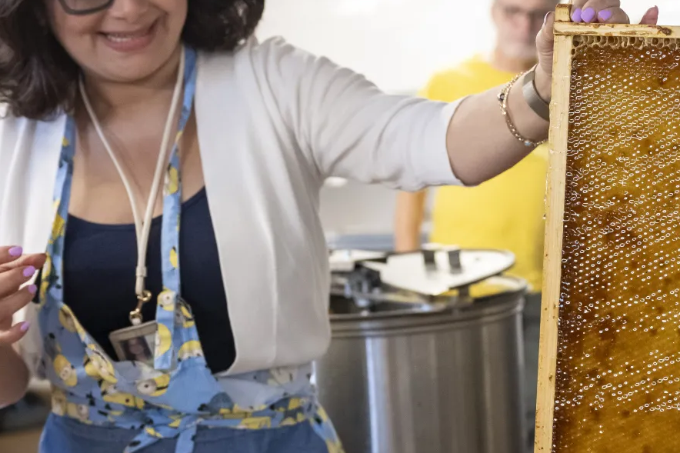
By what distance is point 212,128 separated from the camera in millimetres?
1467

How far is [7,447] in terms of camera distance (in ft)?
18.3

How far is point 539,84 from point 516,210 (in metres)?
2.03

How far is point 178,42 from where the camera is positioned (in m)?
1.54

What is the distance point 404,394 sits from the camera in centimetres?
194

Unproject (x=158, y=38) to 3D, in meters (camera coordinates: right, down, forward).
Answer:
(-0.25, -0.25, 1.45)

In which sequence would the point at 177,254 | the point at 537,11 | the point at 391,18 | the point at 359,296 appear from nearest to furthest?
the point at 177,254 < the point at 359,296 < the point at 537,11 < the point at 391,18

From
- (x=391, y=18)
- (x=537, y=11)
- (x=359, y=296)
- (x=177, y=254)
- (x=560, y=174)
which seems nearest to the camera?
(x=560, y=174)

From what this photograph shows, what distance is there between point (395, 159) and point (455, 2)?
3775mm

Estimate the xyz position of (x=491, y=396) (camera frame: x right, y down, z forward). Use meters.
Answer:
(0.29, 0.33, 2.02)

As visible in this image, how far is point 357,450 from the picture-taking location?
1.95 meters

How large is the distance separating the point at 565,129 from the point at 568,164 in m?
0.04

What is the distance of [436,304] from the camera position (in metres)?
1.98

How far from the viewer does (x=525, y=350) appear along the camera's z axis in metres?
2.80

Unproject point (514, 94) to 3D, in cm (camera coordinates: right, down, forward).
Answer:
(20, -15, 120)

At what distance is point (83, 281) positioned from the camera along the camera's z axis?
1.45m

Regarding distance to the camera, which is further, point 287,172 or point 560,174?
point 287,172

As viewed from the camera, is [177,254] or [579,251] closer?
[579,251]

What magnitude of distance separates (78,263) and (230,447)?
32cm

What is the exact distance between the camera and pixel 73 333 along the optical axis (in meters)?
1.44

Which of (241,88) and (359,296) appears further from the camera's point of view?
(359,296)

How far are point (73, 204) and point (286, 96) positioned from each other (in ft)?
1.10

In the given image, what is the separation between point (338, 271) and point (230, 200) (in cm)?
69
